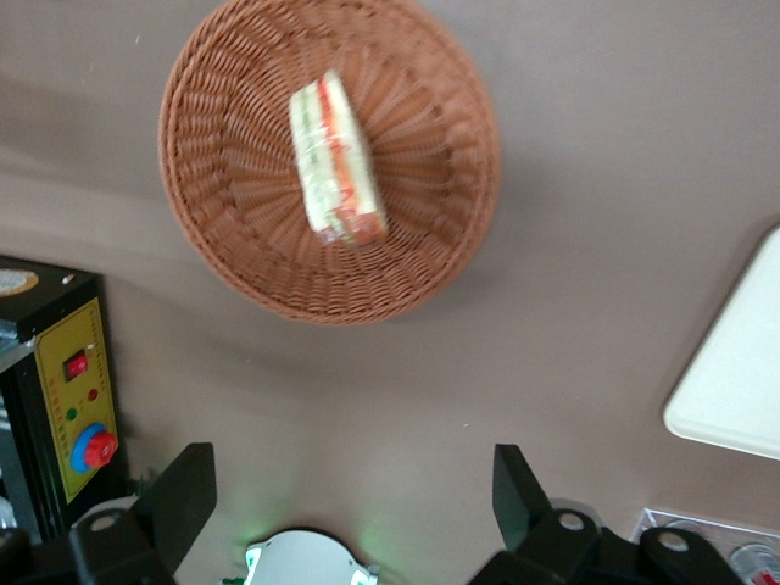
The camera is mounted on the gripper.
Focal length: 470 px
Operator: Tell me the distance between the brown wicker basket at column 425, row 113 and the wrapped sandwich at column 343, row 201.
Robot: 13 centimeters.
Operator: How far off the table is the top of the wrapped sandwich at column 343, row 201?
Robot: 13 centimeters.
